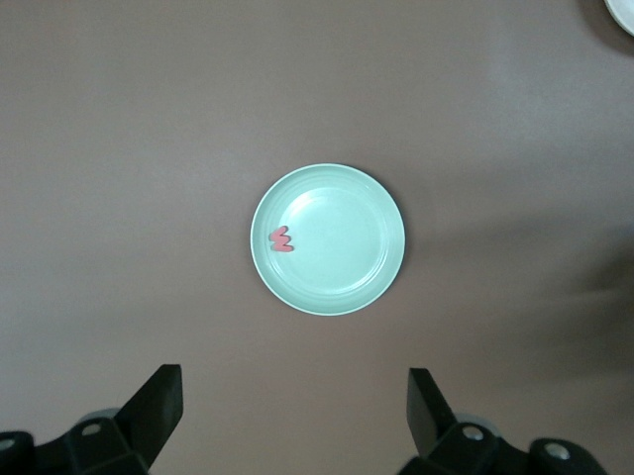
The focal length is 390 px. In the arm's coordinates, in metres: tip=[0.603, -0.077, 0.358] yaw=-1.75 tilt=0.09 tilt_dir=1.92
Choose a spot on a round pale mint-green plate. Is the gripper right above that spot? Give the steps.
Round pale mint-green plate: pixel (329, 233)
Spot straight below the gripper: (334, 251)
Gap right in the picture: about -0.007 m
Gap up in the picture: about 0.025 m
Picture right, in the arm's axes = (cos(yaw), sin(yaw)) = (cos(-1.75), sin(-1.75)) = (-0.178, -0.984)
Picture up, in the arm's axes = (-sin(yaw), cos(yaw)) = (0.984, -0.178)
Move = gap right * picture right + gap up * picture up = -0.007 * (-0.178, -0.984) + 0.025 * (0.984, -0.178) = (0.026, 0.002) m
New position = tip + move = (0.603, -0.077) + (0.026, 0.002) = (0.629, -0.075) m
Length of the move = sqrt(0.026^2 + 0.002^2) = 0.026 m
Lined up (within 0.02 m)? 0.026 >= 0.02, so no
